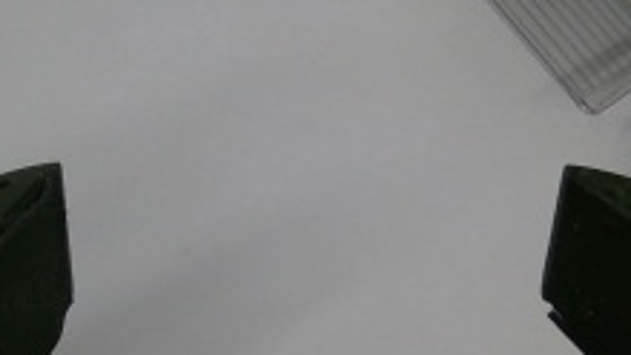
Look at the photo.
What margin of depth does point (x=230, y=4) have over point (x=136, y=121)? Use a full sentence. Answer: With point (x=136, y=121) set to zero depth, point (x=230, y=4) sits at 0.044 m.
What margin of depth does point (x=500, y=1) have over point (x=514, y=256)? Use a full sentence. Answer: With point (x=514, y=256) set to zero depth, point (x=500, y=1) sits at 0.073 m.
What margin of depth does point (x=423, y=219) have over point (x=259, y=267)? Use a full sentence. Answer: With point (x=259, y=267) set to zero depth, point (x=423, y=219) sits at 0.037 m.
Distance between point (x=259, y=267) and point (x=136, y=121) please
Use a full sentence. Answer: Going straight from point (x=259, y=267) to point (x=136, y=121) covers 0.075 m.
please estimate depth for point (x=311, y=64)
Use a full sentence. Answer: Point (x=311, y=64) has a depth from the camera of 0.286 m.
Could you work out the distance between point (x=500, y=1) and point (x=514, y=256)? Use a full sentence. Answer: In the real scene, point (x=500, y=1) and point (x=514, y=256) are separated by 0.150 m, point to point.
Determine the distance from point (x=311, y=64) to point (x=230, y=4). Use a full sentence. Answer: Going straight from point (x=311, y=64) to point (x=230, y=4) covers 0.046 m.
